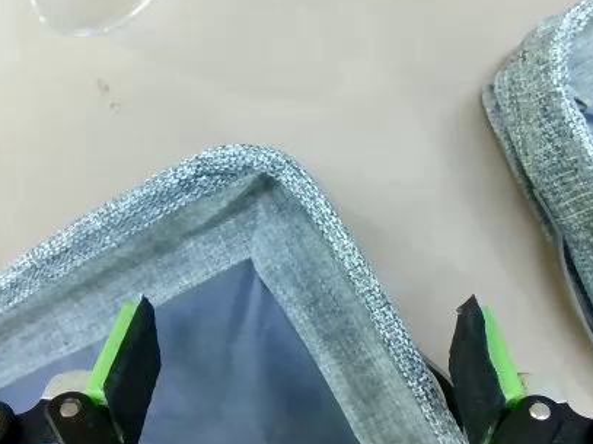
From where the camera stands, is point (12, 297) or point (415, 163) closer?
point (12, 297)

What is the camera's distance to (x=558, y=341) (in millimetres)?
224

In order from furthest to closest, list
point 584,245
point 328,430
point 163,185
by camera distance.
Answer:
point 328,430, point 584,245, point 163,185

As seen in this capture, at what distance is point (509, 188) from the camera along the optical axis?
0.753 feet

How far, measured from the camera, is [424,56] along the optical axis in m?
0.236

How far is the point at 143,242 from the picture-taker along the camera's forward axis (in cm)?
20.0

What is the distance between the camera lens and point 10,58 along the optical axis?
0.860ft

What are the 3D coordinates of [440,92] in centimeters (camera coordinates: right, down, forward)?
(6.7, -5.9, 23.5)

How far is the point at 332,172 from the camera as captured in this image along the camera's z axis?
23.9cm

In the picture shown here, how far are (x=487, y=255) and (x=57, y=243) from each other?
17.7 centimetres

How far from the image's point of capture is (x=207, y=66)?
24.8 cm

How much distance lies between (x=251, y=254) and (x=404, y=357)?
101 millimetres

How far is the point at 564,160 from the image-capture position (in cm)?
17.0

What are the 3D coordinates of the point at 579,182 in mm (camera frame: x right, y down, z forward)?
(98, -12, 166)

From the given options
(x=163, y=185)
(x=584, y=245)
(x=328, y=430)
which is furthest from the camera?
(x=328, y=430)

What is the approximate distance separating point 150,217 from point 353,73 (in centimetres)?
12.4

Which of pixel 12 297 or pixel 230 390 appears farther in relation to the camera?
pixel 230 390

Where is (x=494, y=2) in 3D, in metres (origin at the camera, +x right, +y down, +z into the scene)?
(0.098, -0.106, 0.233)

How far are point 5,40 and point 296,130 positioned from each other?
0.597ft

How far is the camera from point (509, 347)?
22.6cm

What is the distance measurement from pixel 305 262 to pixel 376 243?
0.118ft

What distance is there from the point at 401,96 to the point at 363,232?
0.065m
